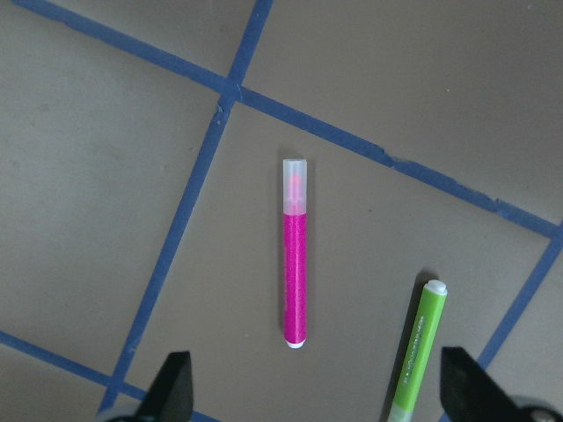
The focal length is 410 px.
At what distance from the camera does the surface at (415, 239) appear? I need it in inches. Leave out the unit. 10.9
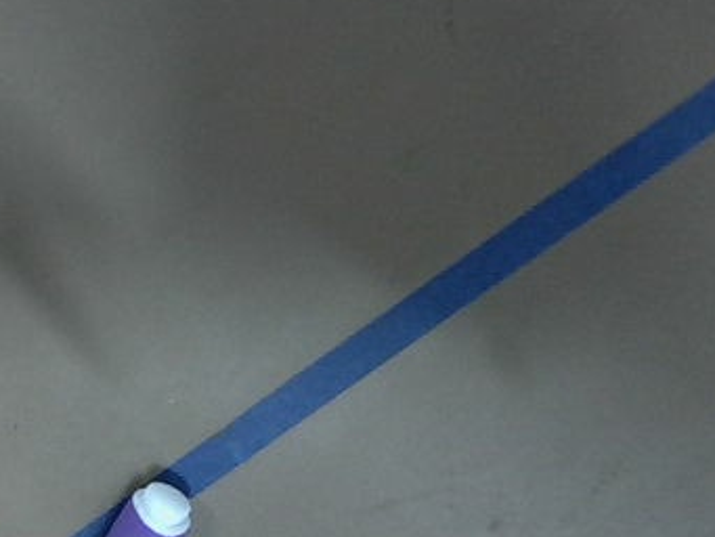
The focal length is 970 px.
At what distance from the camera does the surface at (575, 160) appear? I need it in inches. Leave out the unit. 8.8
